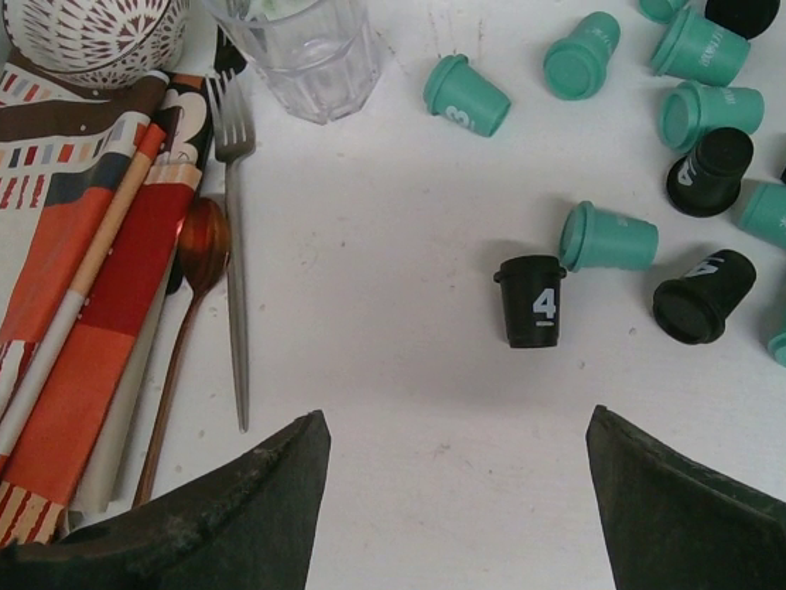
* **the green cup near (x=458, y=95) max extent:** 0.047m
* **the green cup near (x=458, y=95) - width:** 0.028m
